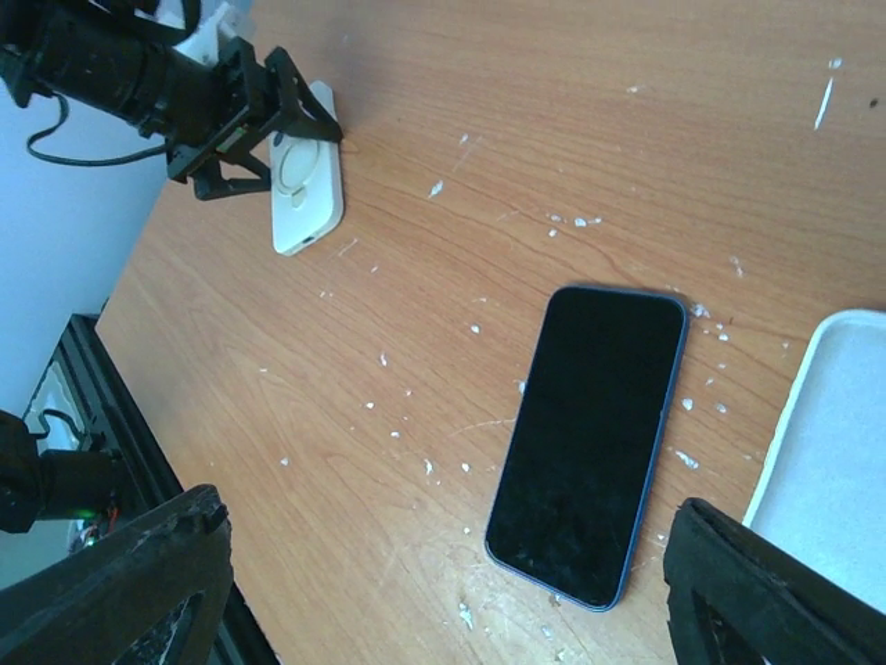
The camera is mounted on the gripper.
Is the bare black phone inside 300 millimeters of the manipulator's finger tips? Return a boolean.
Answer: True
Is the empty white case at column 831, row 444 positioned to the left or right of the gripper in this frame?
Answer: Right.
Forward gap along the tool axis between gripper tips and the empty white case? (in mm)
Answer: 94 millimeters.
